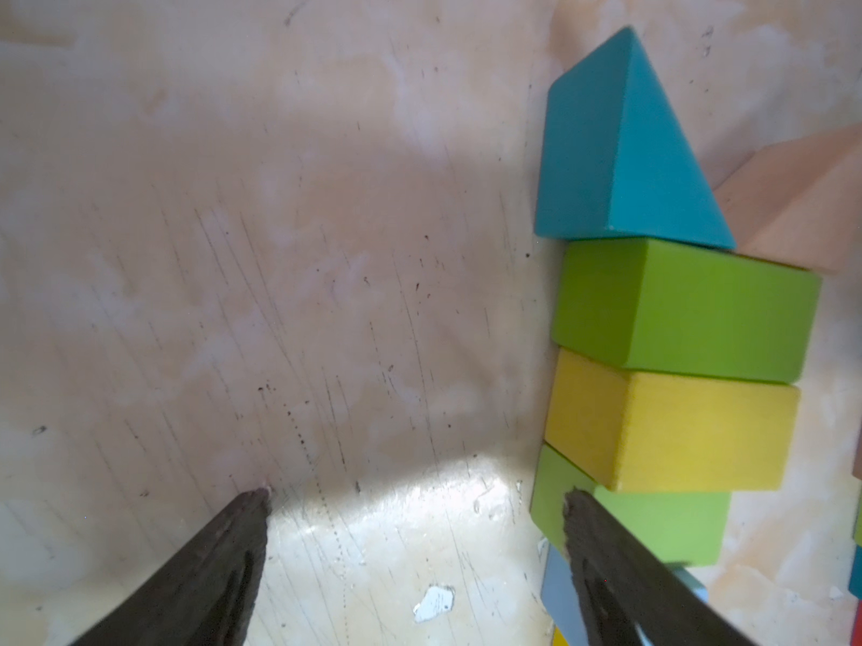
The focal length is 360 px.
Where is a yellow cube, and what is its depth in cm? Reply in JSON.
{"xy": [654, 432], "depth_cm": 9.0}
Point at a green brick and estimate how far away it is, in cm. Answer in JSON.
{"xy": [661, 306], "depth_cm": 8.6}
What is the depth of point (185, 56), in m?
0.08
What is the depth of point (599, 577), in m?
0.08
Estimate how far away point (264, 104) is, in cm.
8.4
